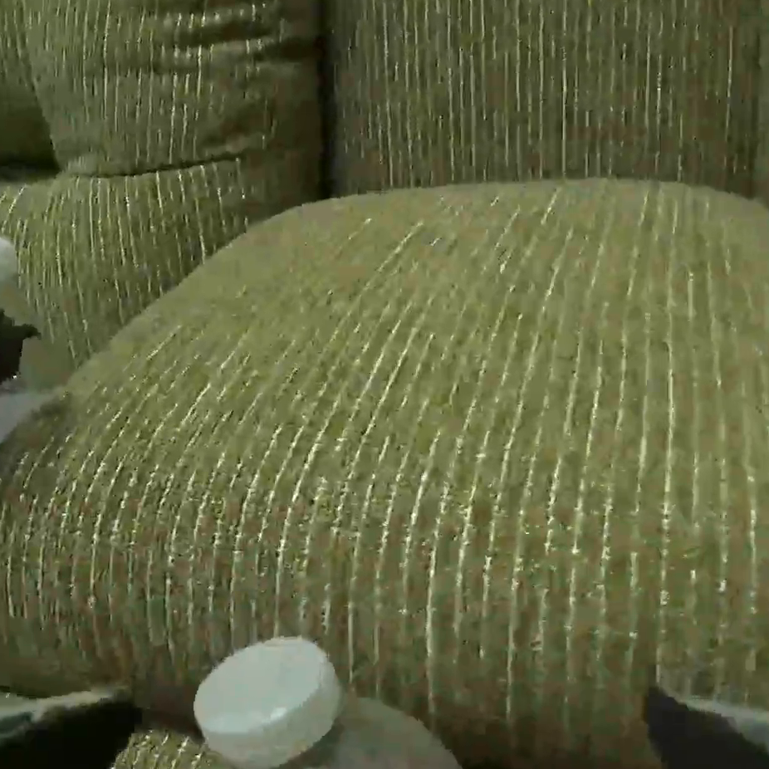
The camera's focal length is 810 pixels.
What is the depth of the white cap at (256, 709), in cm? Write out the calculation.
Physical size ~ 2.6 cm
Endpoints: (204, 737), (334, 669)
Apparent size = sqrt((334 - 204)**2 + (737 - 669)**2) = 147 px
Distance = focal length * physical size / apparent size = 810 * 2.6 / 147 = 14.3 cm
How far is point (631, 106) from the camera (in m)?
0.51
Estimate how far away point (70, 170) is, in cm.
54.8
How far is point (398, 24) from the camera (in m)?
0.53
